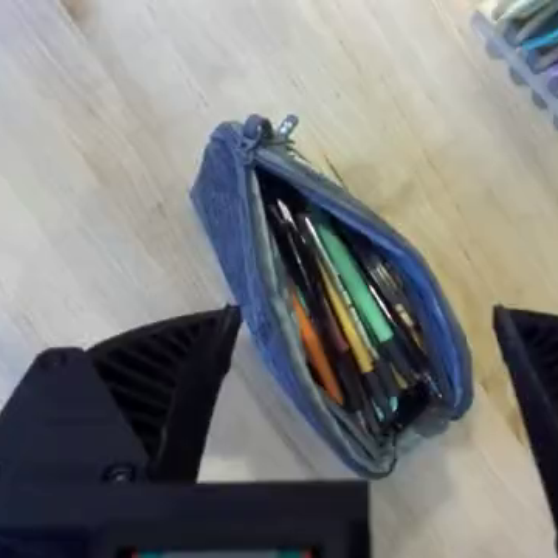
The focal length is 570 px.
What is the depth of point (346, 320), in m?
0.362
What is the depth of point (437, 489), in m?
0.404
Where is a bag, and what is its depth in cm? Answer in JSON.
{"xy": [247, 233], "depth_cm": 31.7}
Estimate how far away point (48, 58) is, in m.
0.374
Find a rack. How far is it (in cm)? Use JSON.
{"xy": [546, 95], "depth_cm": 43.7}
